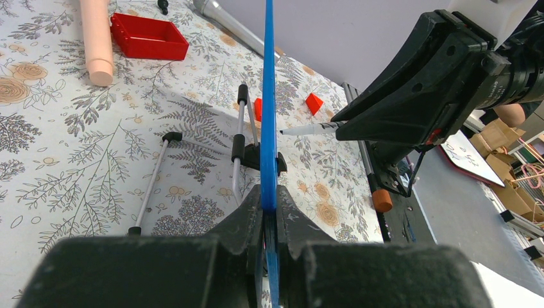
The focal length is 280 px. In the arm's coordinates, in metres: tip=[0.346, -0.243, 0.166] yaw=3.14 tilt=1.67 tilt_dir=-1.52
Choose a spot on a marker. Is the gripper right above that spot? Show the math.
Marker: at (320, 128)
Going straight down, the gripper lands at: (188, 291)
Gap right in the image ≈ 0.060 m
Gap up in the image ≈ 0.108 m
Image right, in the arm's axes = (cos(yaw), sin(yaw)) = (cos(3.14), sin(3.14)) = (-1.000, 0.002)
Image up, in the arm's axes = (-sin(yaw), cos(yaw)) = (-0.002, -1.000)
Move = gap right × image right + gap up × image up = 0.060 × (-1.000, 0.002) + 0.108 × (-0.002, -1.000) = (-0.060, -0.108) m
Goal = tip + move = (0.346, -0.243) + (-0.060, -0.108) = (0.286, -0.351) m
Length of the move = √((-0.060)² + (-0.108)²) = 0.124 m
Lined up (within 0.02 m)? 0.124 ≥ 0.02, so no
